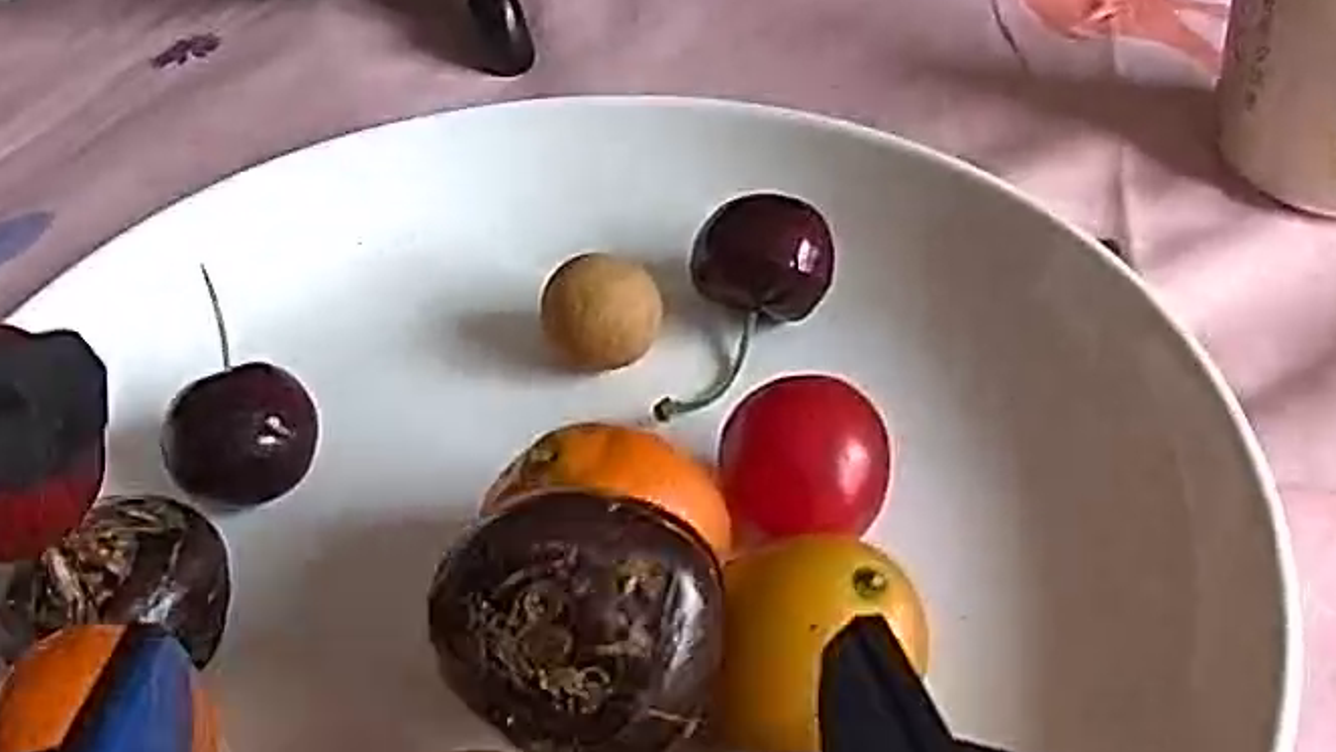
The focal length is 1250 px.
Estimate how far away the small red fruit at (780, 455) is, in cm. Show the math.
Real size ≈ 3.0 cm
Endpoints: (718, 455), (890, 455)
Size in pixels = 890 − 718 = 172 px
Distance = focal length × real size ÷ size in pixels = 1250 × 3.0 ÷ 172 = 21.8 cm
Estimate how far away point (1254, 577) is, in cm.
16.9
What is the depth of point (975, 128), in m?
0.335
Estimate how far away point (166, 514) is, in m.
0.215
